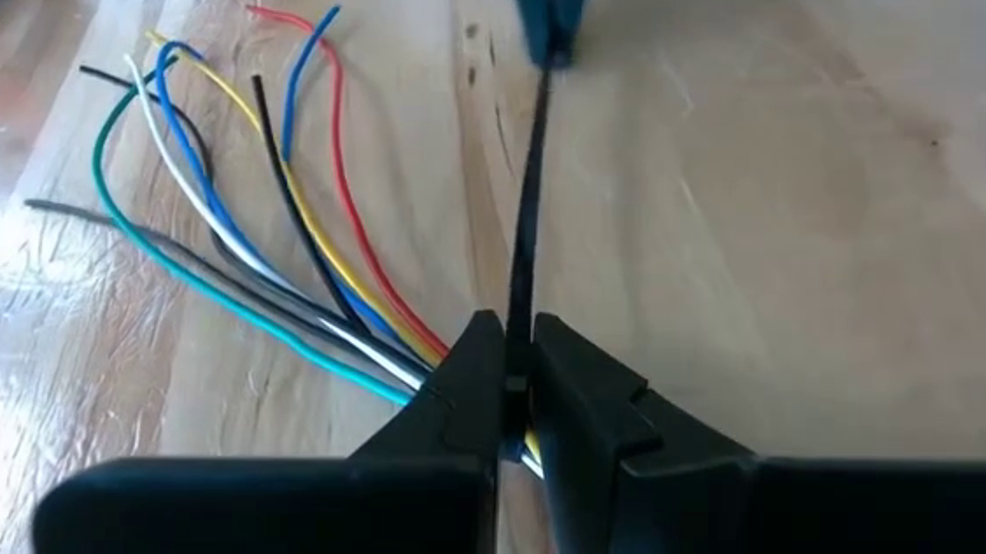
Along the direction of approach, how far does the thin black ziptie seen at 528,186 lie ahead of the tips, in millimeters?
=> Around 41 millimeters
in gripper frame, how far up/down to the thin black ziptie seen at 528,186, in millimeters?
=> Up: 20 millimeters
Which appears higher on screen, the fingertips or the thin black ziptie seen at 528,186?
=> The thin black ziptie seen at 528,186
